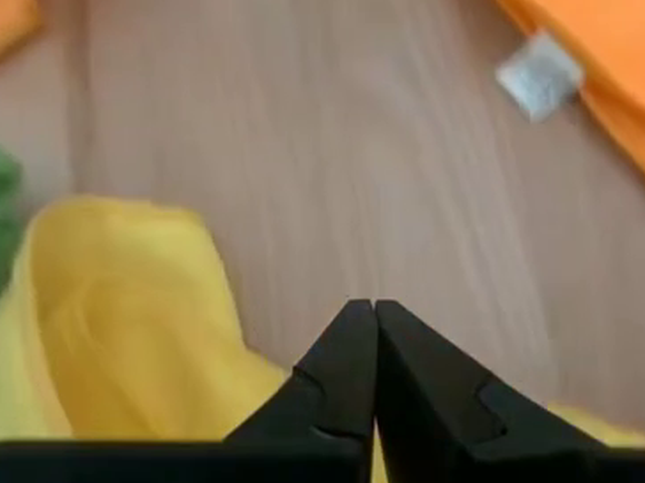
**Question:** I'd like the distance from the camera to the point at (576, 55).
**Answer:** Depth: 179 millimetres.

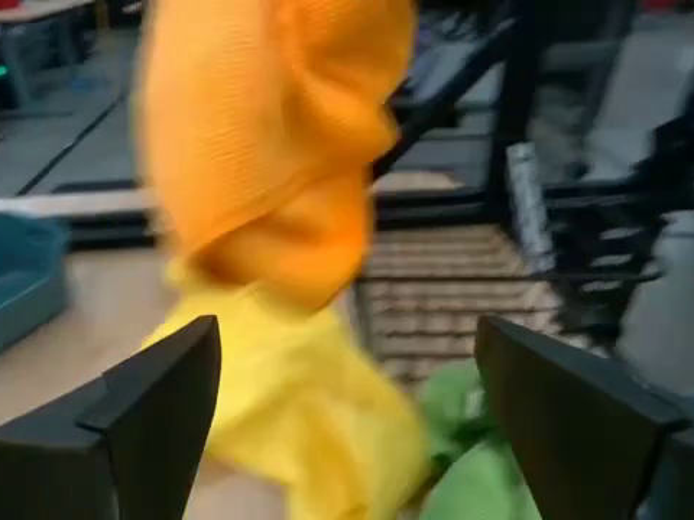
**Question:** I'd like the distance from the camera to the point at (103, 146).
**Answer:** Depth: 3321 millimetres.

